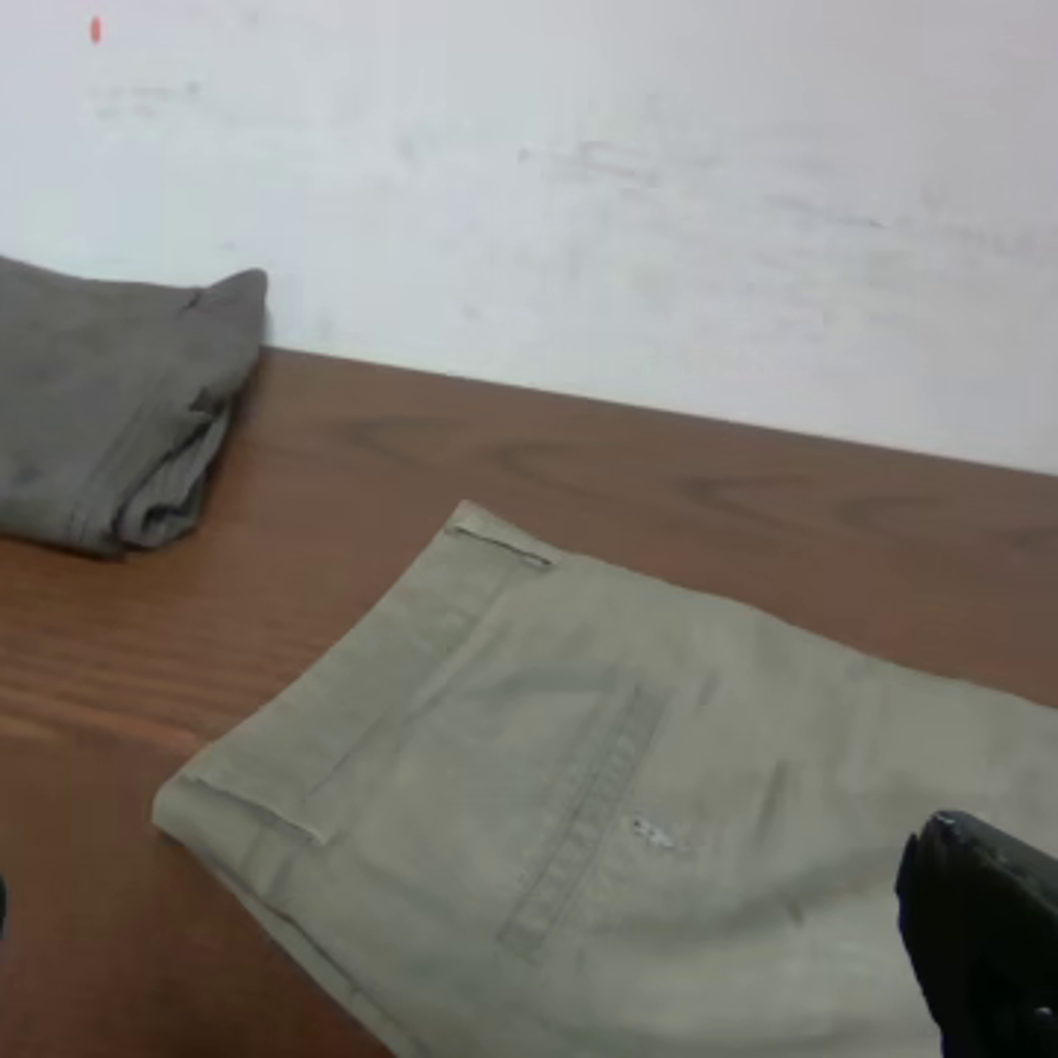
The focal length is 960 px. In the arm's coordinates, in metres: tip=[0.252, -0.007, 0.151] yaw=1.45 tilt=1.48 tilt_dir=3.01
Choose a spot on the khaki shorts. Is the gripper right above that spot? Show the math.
Khaki shorts: pixel (559, 812)
Going straight down, the gripper lands: below the picture
Error right in the picture ≈ 0.067 m
Error up in the picture ≈ 0.159 m
Picture right, in the arm's axes = (cos(yaw), sin(yaw)) = (cos(1.45), sin(1.45)) = (0.121, 0.993)
Picture up, in the arm's axes = (-sin(yaw), cos(yaw)) = (-0.993, 0.121)
Move = error right × picture right + error up × picture up = 0.067 × (0.121, 0.993) + 0.159 × (-0.993, 0.121) = (-0.150, 0.086) m
Goal = tip + move = (0.252, -0.007) + (-0.150, 0.086) = (0.102, 0.079) m
Length of the move = √((-0.150)² + 0.086²) = 0.173 m
Lined up (within 0.02 m)? 0.173 ≥ 0.02, so no
